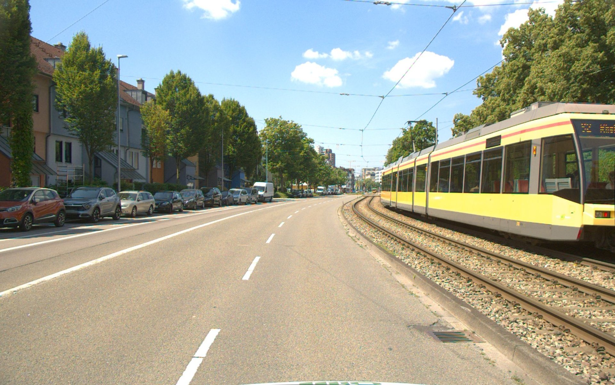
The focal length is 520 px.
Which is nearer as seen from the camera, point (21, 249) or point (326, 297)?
point (326, 297)

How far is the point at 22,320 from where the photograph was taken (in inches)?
231

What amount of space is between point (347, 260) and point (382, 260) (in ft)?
2.74

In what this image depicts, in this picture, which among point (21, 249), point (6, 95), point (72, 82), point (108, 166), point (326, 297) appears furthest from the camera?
point (108, 166)

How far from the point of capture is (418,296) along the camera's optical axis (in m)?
7.81

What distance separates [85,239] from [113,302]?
979 cm

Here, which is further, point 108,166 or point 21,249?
point 108,166

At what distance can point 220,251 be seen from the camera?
41.1 feet

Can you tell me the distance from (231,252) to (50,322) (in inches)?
265

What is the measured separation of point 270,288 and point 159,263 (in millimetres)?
3223

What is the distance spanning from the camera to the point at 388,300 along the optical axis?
24.4 ft

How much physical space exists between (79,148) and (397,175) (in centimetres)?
2460

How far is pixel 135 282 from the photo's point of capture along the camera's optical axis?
837 cm

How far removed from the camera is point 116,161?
137 feet

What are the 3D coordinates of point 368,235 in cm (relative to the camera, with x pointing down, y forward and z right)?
(143, 1709, 186)

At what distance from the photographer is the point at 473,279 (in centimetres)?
896

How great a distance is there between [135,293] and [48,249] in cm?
706

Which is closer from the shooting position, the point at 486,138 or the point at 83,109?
the point at 486,138

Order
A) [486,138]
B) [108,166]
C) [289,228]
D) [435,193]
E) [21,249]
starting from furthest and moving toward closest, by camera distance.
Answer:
[108,166] > [435,193] > [289,228] > [486,138] > [21,249]

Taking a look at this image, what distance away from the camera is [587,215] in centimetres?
1055

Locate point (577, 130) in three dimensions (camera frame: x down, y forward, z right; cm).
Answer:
(-119, 1092, 560)

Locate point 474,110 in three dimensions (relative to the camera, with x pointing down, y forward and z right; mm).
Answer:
(-9046, 62044, 19381)

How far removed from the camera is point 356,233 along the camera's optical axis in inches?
716
